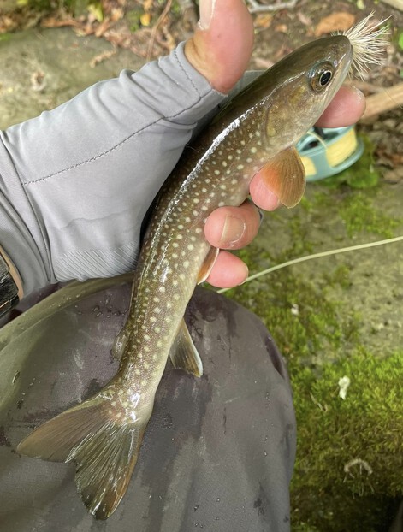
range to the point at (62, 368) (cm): 34.9
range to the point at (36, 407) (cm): 33.9
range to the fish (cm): 35.8
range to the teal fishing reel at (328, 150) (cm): 48.9
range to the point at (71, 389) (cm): 34.7
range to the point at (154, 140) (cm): 33.9
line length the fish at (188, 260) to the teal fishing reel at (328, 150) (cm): 18.3
